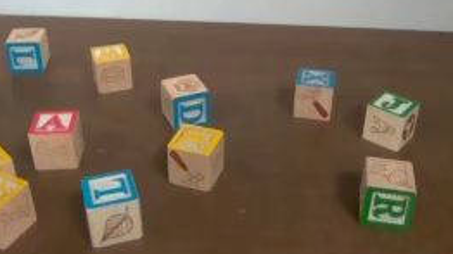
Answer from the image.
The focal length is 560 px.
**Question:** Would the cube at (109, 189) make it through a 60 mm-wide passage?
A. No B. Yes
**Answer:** B

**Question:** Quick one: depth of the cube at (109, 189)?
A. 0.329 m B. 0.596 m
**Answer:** A

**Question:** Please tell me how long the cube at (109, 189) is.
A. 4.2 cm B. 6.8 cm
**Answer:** A

